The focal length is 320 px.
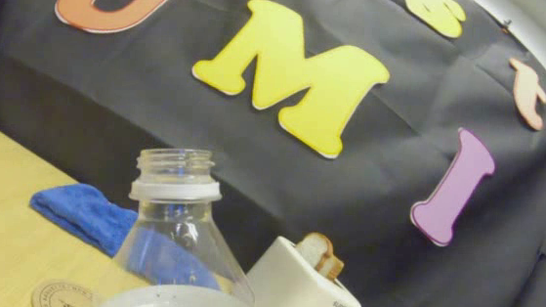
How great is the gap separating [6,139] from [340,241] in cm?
83.5

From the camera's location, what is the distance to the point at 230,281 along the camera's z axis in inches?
3.62

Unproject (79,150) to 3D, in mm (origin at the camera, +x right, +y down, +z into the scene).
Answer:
(-418, -28, 602)

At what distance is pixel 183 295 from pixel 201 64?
0.661 meters

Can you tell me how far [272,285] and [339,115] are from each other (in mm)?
422

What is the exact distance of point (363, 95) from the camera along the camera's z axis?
2.272 feet

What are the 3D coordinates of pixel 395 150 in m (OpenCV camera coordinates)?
(0.277, -0.024, 0.674)

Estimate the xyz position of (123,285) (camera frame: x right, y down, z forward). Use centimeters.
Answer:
(-4.5, 4.5, 8.0)

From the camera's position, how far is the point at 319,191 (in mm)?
648

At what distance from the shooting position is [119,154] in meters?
0.612

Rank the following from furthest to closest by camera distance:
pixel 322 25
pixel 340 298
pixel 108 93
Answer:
pixel 322 25, pixel 108 93, pixel 340 298

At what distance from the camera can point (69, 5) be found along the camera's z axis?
644 millimetres

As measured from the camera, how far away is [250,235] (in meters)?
0.629

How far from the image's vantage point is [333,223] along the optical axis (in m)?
0.643

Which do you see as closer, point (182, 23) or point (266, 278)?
point (266, 278)

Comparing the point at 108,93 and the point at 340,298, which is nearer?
the point at 340,298

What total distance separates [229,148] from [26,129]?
0.492 meters

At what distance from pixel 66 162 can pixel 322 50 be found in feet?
2.152

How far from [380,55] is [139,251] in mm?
783

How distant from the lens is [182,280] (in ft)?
0.275

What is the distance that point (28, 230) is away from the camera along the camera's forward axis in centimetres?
31.9

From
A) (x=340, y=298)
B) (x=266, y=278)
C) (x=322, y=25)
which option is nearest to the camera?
(x=340, y=298)

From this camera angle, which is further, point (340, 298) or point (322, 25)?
point (322, 25)
